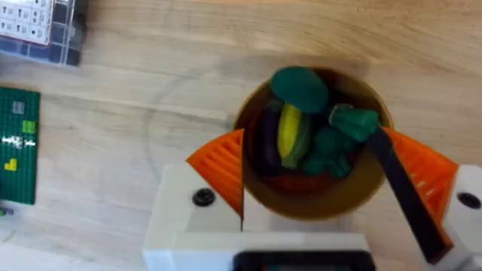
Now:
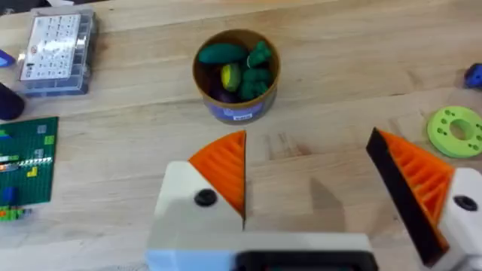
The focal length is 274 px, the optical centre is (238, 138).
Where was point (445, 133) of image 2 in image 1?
out of view
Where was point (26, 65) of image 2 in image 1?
out of view
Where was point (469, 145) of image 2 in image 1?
out of view
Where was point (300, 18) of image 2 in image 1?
[442, 80]
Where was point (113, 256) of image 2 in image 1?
out of view
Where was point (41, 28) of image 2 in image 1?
out of view
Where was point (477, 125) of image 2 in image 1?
out of view
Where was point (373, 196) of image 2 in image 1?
out of view
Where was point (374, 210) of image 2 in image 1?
out of view
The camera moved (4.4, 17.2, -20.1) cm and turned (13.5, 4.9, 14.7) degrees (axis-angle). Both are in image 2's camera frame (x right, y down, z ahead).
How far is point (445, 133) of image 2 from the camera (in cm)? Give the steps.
Match in image 1: out of view, so can't triangulate
Estimated depth: about 39.7 cm
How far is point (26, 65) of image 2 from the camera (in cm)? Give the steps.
Match in image 1: out of view, so can't triangulate
Estimated depth: about 45.9 cm
